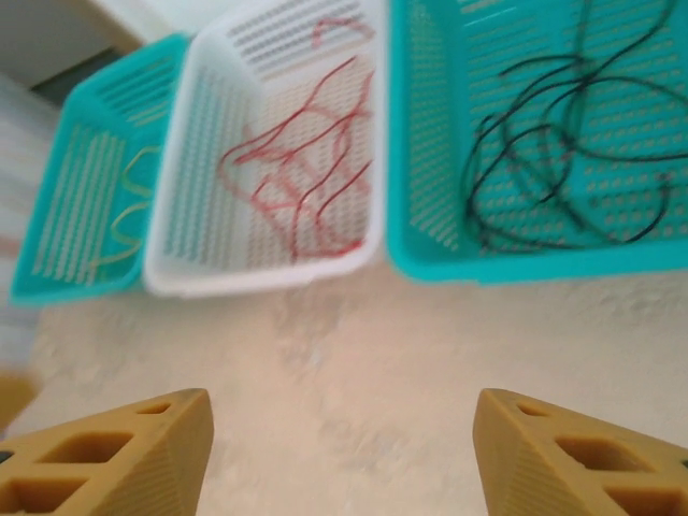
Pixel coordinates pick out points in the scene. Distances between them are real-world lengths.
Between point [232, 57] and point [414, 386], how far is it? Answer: about 18.0 inches
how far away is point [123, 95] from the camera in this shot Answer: about 25.6 inches
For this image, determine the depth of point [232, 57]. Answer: about 21.4 inches
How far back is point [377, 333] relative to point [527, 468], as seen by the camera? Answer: about 13.1 inches
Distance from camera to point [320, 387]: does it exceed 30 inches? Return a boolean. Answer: false
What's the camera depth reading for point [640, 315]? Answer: about 12.2 inches
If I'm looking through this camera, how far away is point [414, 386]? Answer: about 14.6 inches
